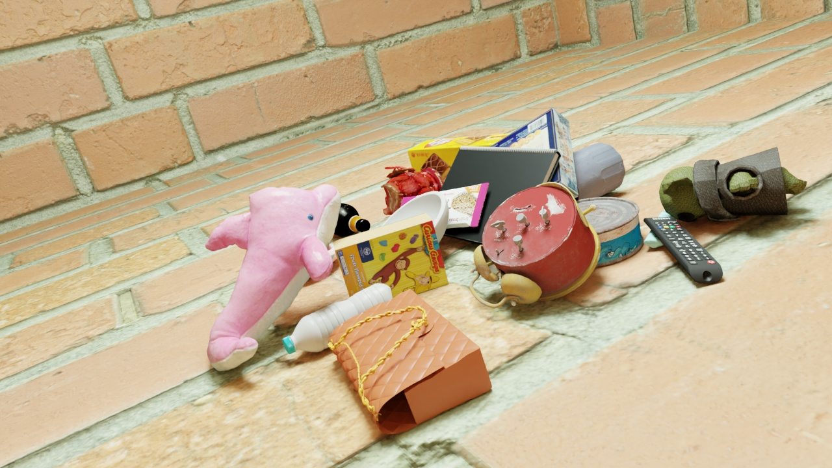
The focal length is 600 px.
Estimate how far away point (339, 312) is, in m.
0.67
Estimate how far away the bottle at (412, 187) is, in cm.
107.4
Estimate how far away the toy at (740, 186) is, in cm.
71.5
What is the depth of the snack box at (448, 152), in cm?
107.6
